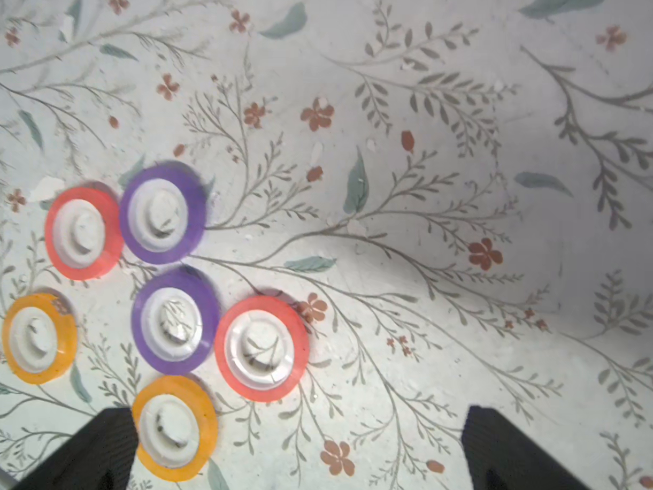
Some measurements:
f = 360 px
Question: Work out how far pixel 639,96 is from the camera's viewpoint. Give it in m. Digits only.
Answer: 0.165

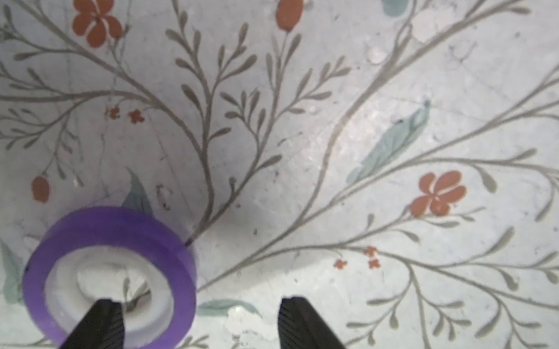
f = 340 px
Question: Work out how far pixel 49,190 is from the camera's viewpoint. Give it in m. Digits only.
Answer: 0.088

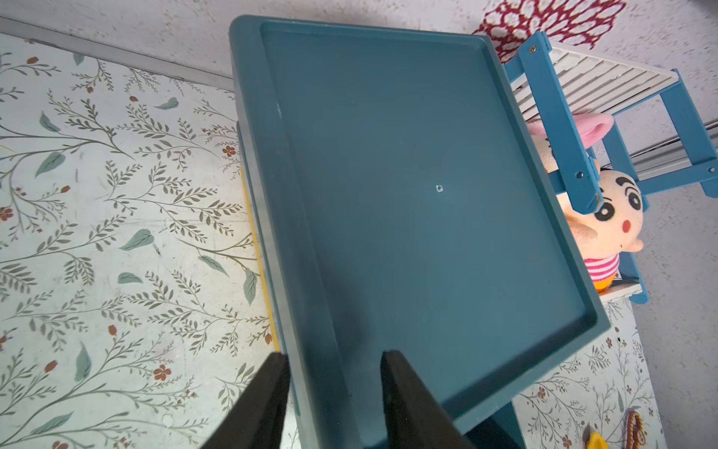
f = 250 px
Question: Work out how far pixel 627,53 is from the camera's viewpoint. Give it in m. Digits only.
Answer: 0.346

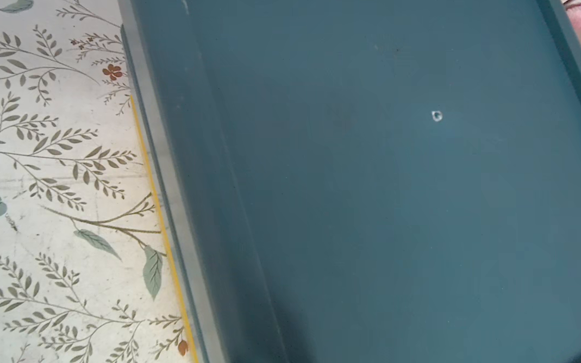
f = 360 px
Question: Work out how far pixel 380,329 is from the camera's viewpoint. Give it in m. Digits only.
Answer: 0.107

